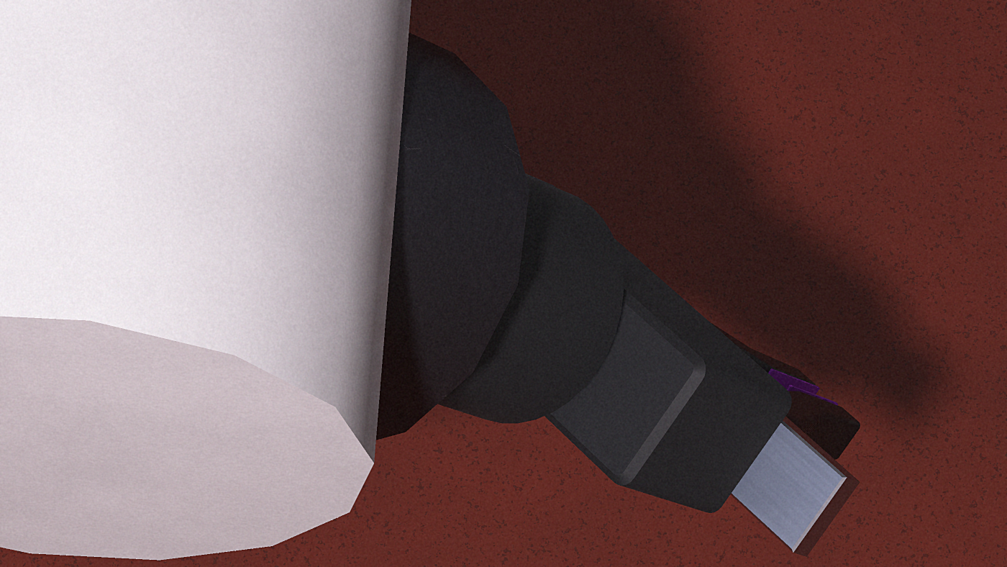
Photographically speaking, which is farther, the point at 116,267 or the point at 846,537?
the point at 846,537

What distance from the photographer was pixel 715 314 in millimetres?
939

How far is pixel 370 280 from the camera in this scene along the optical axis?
52.1 cm

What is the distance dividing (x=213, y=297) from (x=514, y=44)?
1.645 feet

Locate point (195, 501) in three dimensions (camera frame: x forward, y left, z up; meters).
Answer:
(0.537, 0.051, -0.036)

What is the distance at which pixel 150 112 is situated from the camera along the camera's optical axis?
0.491 metres

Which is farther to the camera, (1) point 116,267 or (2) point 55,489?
(2) point 55,489

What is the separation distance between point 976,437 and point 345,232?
1.464 ft

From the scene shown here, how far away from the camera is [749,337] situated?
93.6cm

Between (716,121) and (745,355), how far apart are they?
33.0cm

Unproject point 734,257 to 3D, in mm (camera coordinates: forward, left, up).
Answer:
(947, -68, 7)

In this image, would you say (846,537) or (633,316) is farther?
(846,537)

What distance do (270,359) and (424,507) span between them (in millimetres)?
428

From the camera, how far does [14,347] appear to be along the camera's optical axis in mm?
484

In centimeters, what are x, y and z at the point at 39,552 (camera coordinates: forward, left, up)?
(56.4, 8.1, -4.7)

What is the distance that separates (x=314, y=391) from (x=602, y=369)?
0.139 metres

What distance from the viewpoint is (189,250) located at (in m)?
0.485

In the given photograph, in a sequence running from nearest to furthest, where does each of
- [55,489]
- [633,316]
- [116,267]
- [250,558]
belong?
[116,267], [55,489], [633,316], [250,558]

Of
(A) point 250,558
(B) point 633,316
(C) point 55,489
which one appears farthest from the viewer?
(A) point 250,558

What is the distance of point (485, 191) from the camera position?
56.5 cm

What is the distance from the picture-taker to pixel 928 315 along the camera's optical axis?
3.082 ft

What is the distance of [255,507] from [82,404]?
4.7 centimetres

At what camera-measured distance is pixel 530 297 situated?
60.0 centimetres
